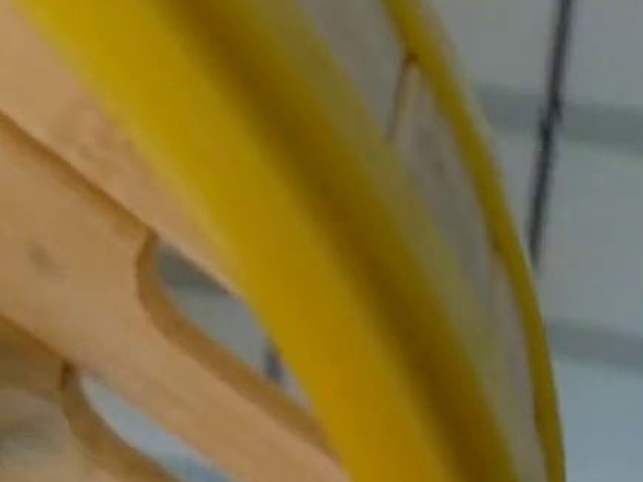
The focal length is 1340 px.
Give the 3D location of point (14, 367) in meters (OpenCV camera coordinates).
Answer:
(-0.026, 0.011, 0.119)

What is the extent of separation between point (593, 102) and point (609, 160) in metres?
0.011

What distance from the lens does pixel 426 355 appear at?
0.232 ft

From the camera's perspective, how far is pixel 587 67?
0.238m

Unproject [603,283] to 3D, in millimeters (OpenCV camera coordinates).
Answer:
(52, 8, 244)

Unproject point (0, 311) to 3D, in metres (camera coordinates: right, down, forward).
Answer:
(-0.027, 0.006, 0.118)

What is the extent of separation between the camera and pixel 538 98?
24.1 centimetres

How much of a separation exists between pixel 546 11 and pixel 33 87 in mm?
145

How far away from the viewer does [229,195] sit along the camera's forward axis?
0.066m

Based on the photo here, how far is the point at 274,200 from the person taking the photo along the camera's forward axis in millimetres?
66

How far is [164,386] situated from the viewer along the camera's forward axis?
118 millimetres

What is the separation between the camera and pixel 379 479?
0.238 feet

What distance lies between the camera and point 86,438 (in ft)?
0.398

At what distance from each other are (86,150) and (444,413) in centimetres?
5.0

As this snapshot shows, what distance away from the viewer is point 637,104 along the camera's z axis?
237 millimetres
